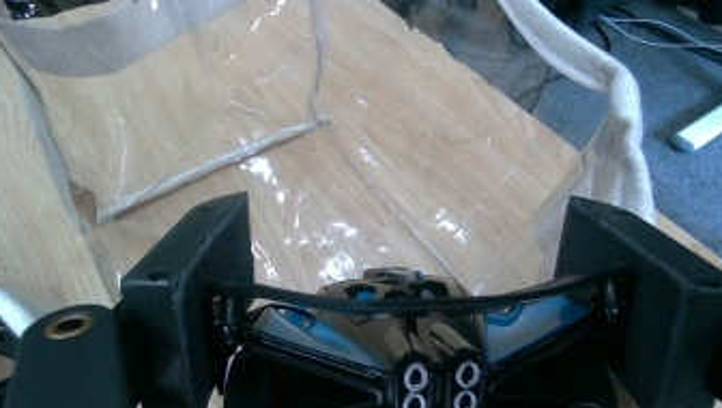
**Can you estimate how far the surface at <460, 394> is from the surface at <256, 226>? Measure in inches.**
11.1 in

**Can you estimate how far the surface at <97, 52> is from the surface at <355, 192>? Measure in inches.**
8.0 in

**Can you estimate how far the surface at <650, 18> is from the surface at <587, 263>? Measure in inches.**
80.6 in

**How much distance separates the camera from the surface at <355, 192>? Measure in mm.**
362 mm

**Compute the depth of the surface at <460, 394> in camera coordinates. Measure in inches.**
2.7 in

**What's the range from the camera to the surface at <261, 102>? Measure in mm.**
421 mm

